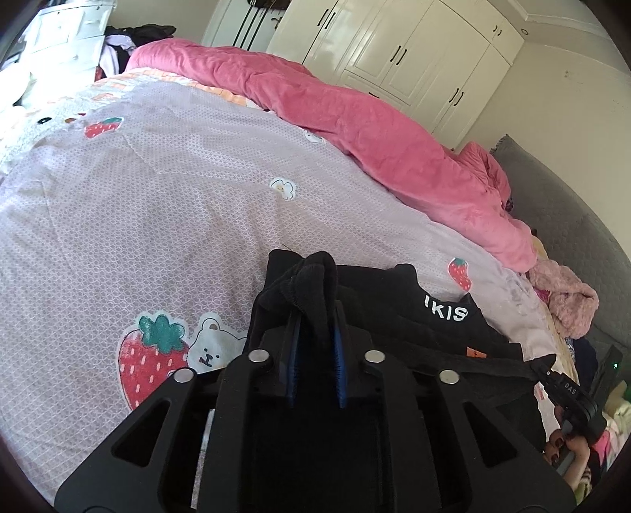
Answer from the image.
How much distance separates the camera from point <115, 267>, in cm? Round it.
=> 13 centimeters
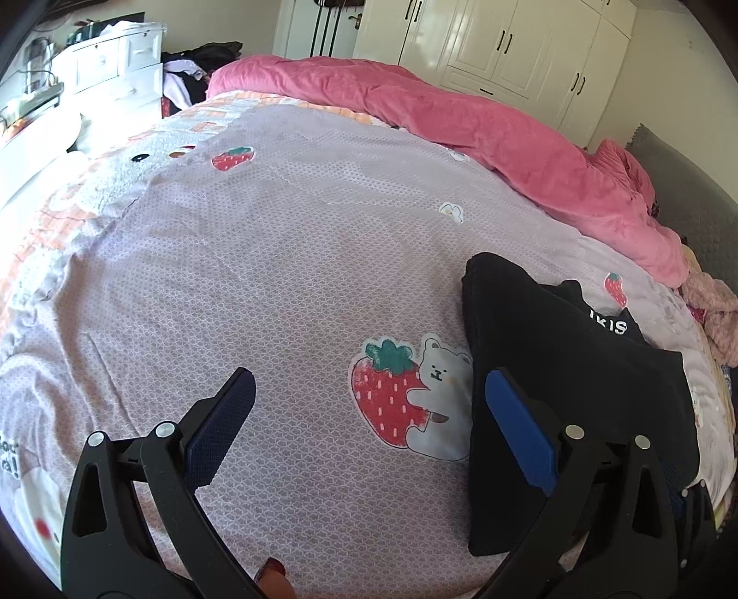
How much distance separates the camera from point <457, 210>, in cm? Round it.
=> 33 centimeters
